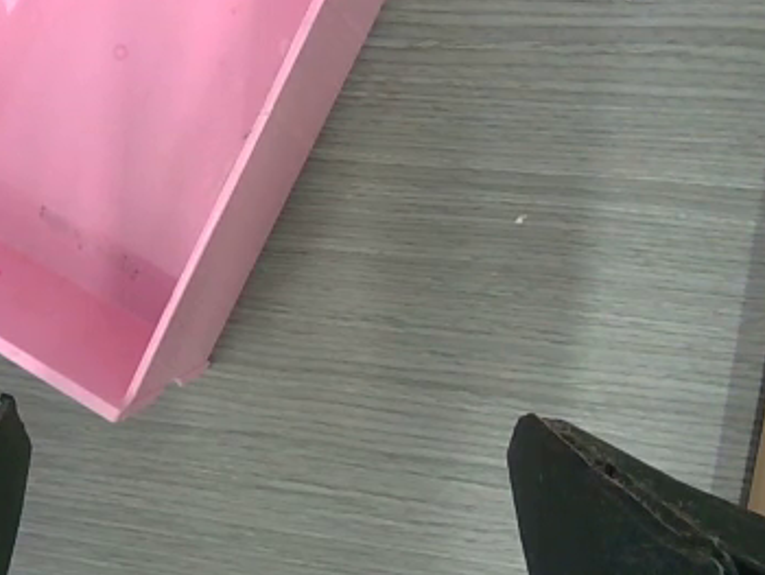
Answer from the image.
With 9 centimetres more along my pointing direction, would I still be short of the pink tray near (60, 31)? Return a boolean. True
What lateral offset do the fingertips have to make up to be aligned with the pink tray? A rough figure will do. Left: 7 centimetres.
